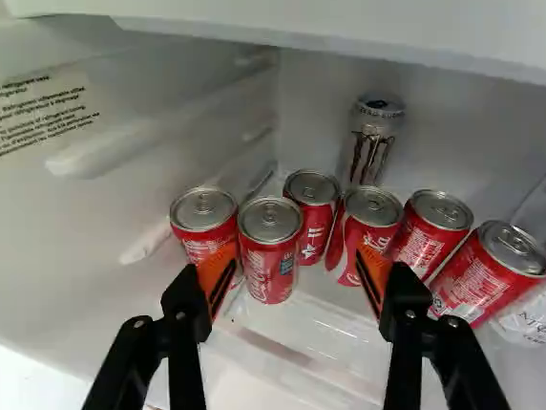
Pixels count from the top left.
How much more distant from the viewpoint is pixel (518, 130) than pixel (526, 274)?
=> 9.3cm
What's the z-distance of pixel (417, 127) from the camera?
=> 28.5cm
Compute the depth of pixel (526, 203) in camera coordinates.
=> 27.1cm
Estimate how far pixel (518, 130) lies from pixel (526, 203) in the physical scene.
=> 10.5cm
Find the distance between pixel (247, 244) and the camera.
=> 17.6cm
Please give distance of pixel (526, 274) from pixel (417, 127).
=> 20.7cm
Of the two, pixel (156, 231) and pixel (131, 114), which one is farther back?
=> Pixel (156, 231)
